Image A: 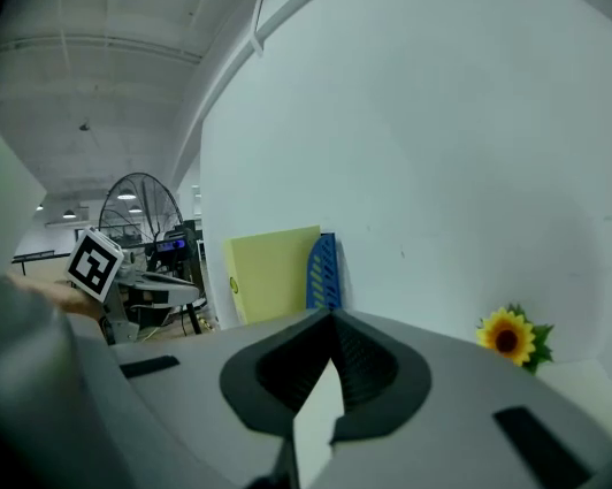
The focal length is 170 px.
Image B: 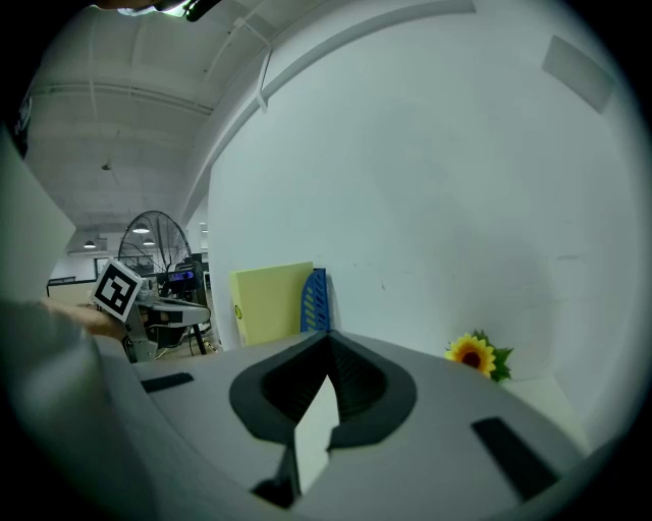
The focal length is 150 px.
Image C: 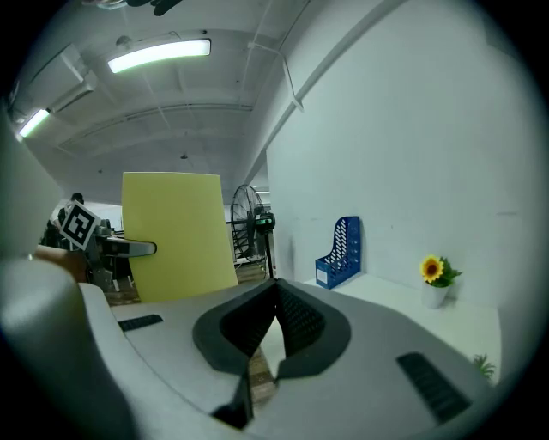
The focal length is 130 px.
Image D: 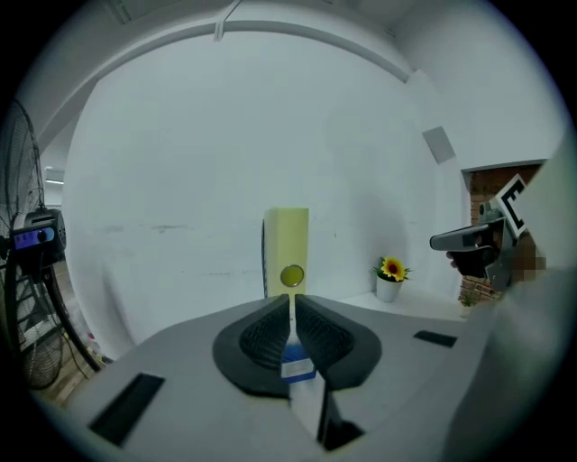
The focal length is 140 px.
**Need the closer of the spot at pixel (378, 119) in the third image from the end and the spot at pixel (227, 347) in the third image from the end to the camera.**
The spot at pixel (378, 119) in the third image from the end

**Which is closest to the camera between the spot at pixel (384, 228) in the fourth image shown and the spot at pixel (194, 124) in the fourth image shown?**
The spot at pixel (194, 124) in the fourth image shown

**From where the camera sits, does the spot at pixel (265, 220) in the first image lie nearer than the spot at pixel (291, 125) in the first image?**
No

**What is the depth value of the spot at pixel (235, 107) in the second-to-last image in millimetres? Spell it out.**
Two thousand one hundred fifty millimetres

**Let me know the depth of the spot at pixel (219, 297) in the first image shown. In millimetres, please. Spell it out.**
One thousand three hundred forty-five millimetres

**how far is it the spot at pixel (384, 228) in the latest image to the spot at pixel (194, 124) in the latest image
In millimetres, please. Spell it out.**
Eight hundred fifteen millimetres

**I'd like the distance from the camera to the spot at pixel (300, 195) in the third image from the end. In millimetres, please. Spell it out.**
Five hundred twenty-two millimetres

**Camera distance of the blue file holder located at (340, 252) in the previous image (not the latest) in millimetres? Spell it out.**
Six hundred thirty millimetres

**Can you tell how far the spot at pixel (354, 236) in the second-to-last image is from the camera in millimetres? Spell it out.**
Five hundred ninety-one millimetres

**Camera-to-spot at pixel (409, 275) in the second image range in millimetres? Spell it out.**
Three hundred thirty-seven millimetres

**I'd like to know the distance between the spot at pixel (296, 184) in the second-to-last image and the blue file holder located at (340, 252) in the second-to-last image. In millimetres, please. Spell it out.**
Seven hundred forty-five millimetres

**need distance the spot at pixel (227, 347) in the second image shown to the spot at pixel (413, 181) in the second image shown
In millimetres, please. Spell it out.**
One thousand seven hundred twenty-eight millimetres

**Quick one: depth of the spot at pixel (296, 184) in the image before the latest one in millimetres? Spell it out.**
One thousand one hundred seventy-one millimetres

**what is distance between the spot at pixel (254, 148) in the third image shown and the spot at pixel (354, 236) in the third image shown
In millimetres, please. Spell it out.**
Two thousand three hundred forty-two millimetres

